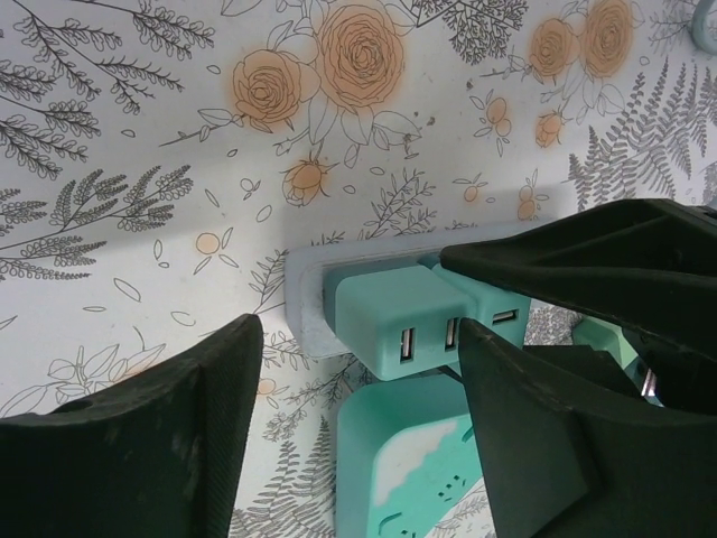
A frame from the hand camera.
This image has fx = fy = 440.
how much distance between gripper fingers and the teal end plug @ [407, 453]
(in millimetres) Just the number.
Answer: 87
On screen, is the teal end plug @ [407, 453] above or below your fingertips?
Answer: below
